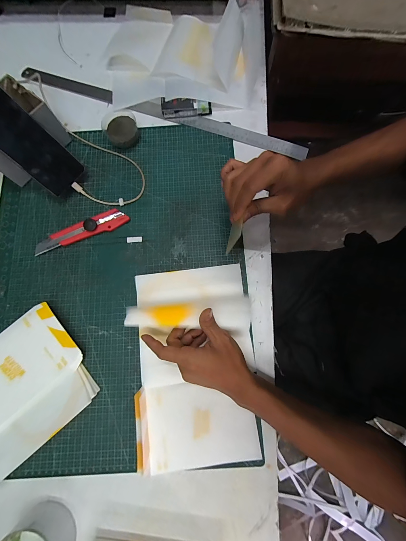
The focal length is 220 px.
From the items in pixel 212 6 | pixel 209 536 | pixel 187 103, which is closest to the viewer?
pixel 209 536

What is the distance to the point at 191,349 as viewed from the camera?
0.296 meters

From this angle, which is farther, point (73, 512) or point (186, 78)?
point (186, 78)

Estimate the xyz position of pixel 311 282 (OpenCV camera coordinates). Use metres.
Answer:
(0.218, 0.024, 0.448)

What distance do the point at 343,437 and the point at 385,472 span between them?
5.1 cm

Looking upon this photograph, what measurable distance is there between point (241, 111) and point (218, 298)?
0.390 meters

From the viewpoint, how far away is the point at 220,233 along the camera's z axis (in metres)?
0.400

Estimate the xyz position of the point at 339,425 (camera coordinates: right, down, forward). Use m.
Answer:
(0.176, 0.201, 0.289)

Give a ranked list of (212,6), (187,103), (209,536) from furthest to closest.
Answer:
1. (212,6)
2. (187,103)
3. (209,536)

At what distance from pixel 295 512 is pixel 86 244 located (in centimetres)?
121.1

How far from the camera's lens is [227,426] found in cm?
33.4

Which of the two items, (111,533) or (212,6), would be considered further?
(212,6)

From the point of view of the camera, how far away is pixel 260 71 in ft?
1.617

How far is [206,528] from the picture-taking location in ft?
1.015

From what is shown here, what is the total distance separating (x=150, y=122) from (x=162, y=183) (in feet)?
0.495

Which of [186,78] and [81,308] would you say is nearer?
[81,308]

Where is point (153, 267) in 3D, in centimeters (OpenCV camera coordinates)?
(-8.7, -0.5, 39.0)

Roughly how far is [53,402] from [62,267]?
0.700 feet

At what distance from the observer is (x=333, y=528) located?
0.862 metres

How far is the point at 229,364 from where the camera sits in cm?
29.2

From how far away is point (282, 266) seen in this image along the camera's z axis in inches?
19.37

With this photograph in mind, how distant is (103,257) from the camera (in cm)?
39.6

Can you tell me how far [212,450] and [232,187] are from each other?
374mm
